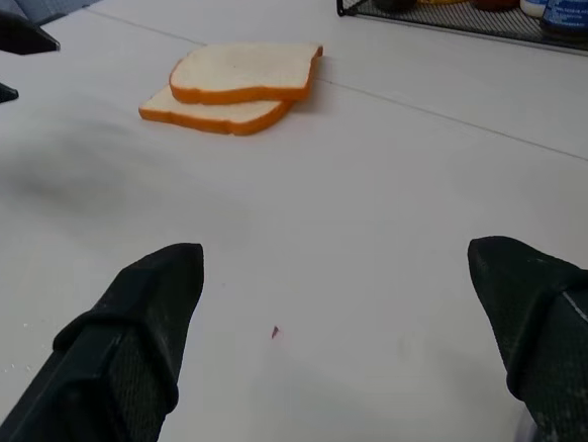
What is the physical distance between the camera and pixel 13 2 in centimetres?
104.4

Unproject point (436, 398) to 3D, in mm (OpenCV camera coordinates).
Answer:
(63, 77, 173)

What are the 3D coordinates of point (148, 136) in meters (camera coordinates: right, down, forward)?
(-0.129, -0.075, 0.352)

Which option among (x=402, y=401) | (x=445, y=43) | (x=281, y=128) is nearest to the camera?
(x=402, y=401)

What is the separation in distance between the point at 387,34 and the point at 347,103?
143 mm

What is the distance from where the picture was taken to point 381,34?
0.437 metres

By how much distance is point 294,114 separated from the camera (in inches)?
13.73

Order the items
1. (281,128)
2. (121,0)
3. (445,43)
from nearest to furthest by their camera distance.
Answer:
(281,128) → (445,43) → (121,0)

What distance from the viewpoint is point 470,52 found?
38.9cm

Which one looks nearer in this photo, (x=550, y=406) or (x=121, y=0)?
(x=550, y=406)

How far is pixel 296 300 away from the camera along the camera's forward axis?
22.1 cm

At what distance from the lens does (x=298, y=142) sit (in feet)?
1.055

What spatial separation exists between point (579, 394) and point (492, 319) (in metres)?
0.028

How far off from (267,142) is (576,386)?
11.29 inches

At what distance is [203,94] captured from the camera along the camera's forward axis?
0.353m

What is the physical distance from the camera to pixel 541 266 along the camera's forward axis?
7.5 centimetres

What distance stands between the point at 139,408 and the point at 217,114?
303mm

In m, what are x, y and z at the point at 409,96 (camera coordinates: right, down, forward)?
(0.102, -0.109, 0.348)

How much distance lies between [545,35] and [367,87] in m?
0.185

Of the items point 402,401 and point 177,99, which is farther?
point 177,99

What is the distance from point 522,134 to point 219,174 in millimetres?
231

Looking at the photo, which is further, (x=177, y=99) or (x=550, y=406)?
(x=177, y=99)

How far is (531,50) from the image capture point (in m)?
0.377
